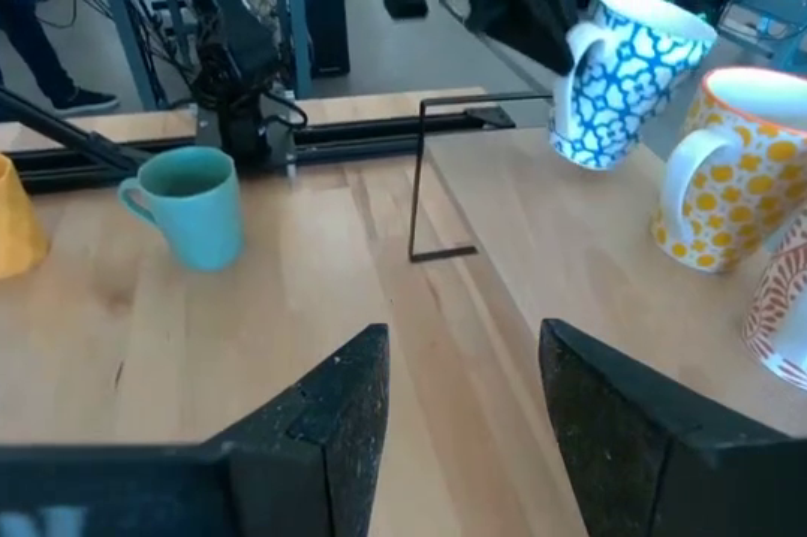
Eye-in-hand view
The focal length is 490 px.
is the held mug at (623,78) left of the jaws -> No
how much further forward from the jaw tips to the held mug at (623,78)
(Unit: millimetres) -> 241 millimetres in the pointing direction.
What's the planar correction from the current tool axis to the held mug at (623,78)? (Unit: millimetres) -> Go 122 millimetres right and 61 millimetres up.
